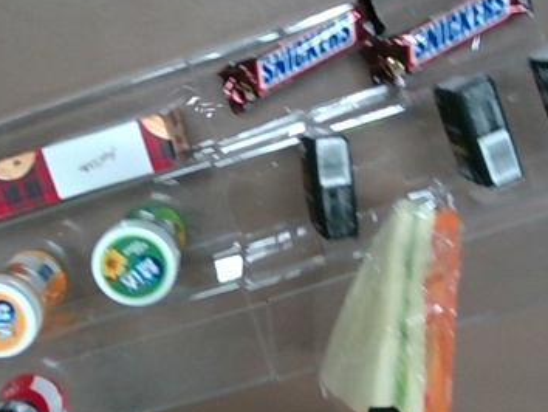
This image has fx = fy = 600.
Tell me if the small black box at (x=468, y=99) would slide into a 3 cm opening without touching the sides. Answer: no
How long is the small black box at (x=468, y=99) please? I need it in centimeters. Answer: around 7.8 cm
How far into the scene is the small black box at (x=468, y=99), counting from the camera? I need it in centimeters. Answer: around 38.9 cm
